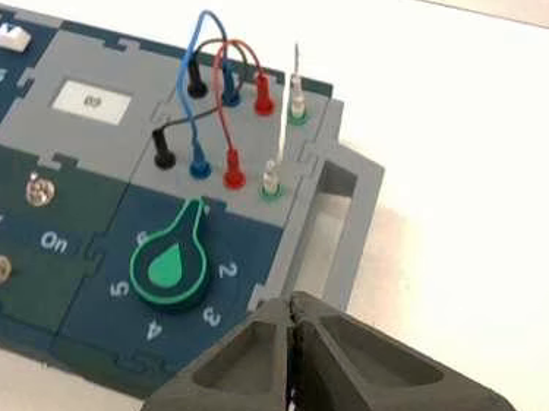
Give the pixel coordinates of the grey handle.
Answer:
(340, 221)

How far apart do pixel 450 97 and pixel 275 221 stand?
22.8 cm

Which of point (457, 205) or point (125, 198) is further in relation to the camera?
point (457, 205)

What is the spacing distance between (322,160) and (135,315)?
0.145 metres

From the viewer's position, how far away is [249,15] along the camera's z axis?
1.822 ft

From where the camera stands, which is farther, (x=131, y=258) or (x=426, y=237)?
(x=426, y=237)

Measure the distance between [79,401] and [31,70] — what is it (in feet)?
0.736

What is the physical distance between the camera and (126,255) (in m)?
0.358

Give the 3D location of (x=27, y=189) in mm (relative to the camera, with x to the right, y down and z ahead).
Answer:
(-152, -10, 376)

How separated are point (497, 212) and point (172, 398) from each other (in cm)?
42.3

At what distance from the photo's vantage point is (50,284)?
1.150 ft

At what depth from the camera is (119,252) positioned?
359 mm

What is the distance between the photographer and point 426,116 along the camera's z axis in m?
0.506

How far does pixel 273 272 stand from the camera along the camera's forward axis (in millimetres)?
351

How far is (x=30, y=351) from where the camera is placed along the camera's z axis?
0.343 m

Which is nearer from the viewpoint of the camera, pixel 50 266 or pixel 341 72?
pixel 50 266

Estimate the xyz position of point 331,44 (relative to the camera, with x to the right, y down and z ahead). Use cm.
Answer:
(4.9, -13.9, 54.0)

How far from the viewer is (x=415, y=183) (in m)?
0.478
